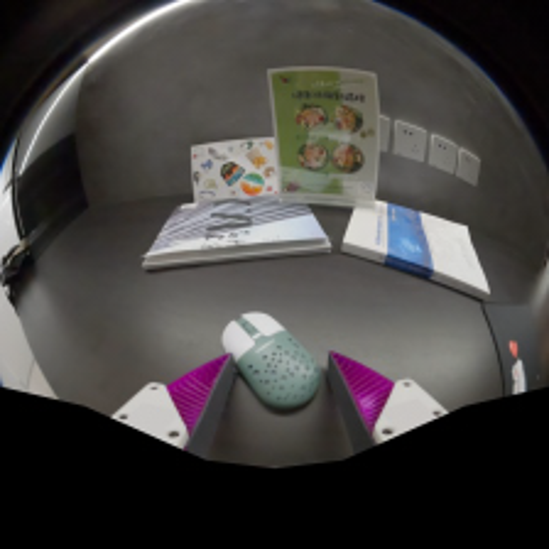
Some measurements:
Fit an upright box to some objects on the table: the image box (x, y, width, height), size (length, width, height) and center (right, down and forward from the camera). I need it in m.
1. green computer mouse: [223, 314, 98, 95], [0.101, 0.056, 0.034], [-0.005, 0.077, 0.183] m

